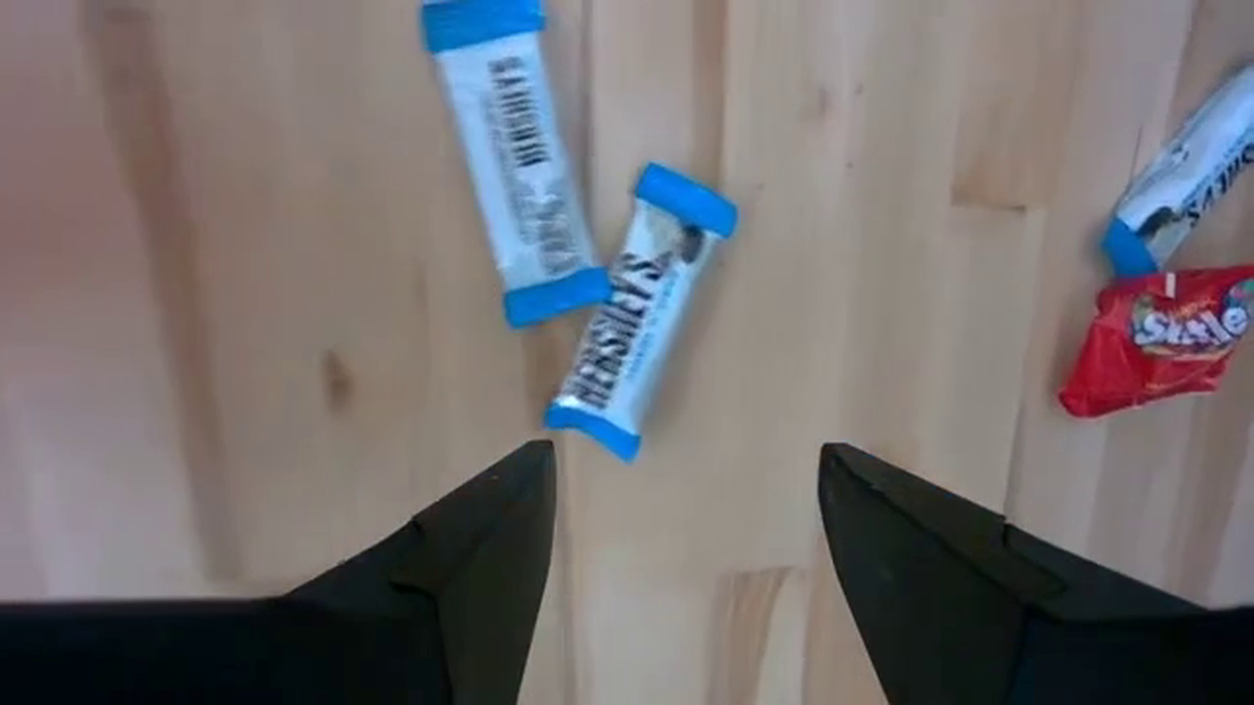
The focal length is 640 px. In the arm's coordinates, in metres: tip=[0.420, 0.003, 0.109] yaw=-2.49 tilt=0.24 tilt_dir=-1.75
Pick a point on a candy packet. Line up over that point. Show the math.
Candy packet: at (481, 32)
Where the gripper would land: (611, 360)
Offset right in the image ≈ -0.037 m
Offset up in the image ≈ 0.096 m
Image right, in the arm's axes = (cos(yaw), sin(yaw)) = (cos(-2.49), sin(-2.49)) = (-0.795, -0.606)
Image up, in the arm's axes = (-sin(yaw), cos(yaw)) = (0.606, -0.795)
Move = offset right * image right + offset up * image up = -0.037 * (-0.795, -0.606) + 0.096 * (0.606, -0.795) = (0.088, -0.054) m
Target = tip + move = (0.420, 0.003) + (0.088, -0.054) = (0.508, -0.051) m
Length of the move = sqrt(0.088^2 + (-0.054)^2) = 0.103 m
Lined up before the move (within 0.02 m)? 0.103 >= 0.02, so no
